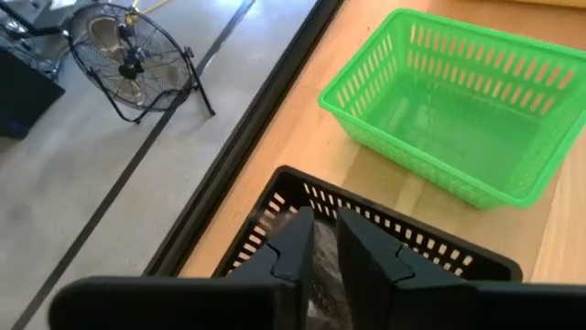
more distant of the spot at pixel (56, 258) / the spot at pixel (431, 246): The spot at pixel (56, 258)
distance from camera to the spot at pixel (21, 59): 6.7 ft
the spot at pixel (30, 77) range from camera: 6.7 ft
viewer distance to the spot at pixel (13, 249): 5.3 ft
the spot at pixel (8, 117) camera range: 6.5 ft
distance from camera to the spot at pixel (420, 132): 0.8 ft
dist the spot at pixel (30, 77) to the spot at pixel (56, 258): 4.5 ft
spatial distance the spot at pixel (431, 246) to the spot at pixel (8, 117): 9.0 ft
